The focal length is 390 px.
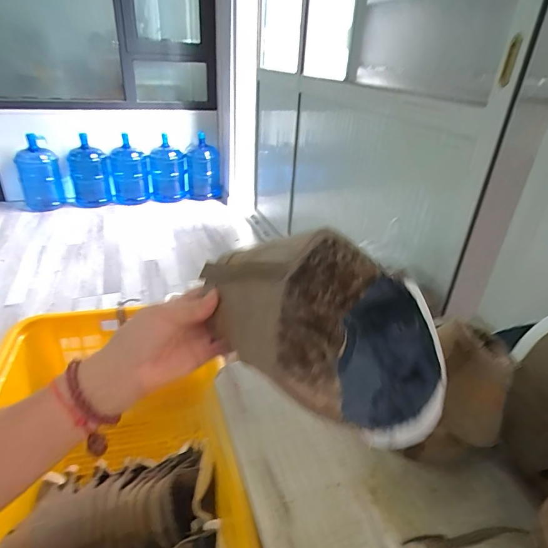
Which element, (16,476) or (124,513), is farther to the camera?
(124,513)

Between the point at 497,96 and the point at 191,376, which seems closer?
the point at 497,96

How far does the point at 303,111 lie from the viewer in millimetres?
2035

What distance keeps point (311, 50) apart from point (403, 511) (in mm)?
2154

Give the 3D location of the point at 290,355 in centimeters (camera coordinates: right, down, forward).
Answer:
(1.6, 7.7, 36.5)

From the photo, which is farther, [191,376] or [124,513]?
[191,376]

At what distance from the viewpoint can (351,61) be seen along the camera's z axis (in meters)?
1.393

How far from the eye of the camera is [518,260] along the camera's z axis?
0.749 m

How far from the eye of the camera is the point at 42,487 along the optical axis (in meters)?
0.873

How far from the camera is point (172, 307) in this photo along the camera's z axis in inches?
14.17

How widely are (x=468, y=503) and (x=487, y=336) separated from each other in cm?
21.7

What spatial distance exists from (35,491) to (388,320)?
2.959ft

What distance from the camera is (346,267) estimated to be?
401mm

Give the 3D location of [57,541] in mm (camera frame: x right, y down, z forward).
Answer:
(-431, 532, 766)

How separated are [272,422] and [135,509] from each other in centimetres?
47.8

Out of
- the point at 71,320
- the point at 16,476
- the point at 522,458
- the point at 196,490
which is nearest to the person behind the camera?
the point at 16,476

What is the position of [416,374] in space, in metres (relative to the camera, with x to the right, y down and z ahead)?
(0.155, 0.109, 0.419)

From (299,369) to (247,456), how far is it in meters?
0.239

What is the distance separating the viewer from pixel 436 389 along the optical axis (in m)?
0.415

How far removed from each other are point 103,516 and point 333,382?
29.24 inches

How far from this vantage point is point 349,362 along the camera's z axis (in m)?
0.399

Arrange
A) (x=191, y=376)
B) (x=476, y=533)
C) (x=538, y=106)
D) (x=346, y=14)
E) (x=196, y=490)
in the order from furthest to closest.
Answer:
1. (x=346, y=14)
2. (x=191, y=376)
3. (x=538, y=106)
4. (x=196, y=490)
5. (x=476, y=533)

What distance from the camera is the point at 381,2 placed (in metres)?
1.621
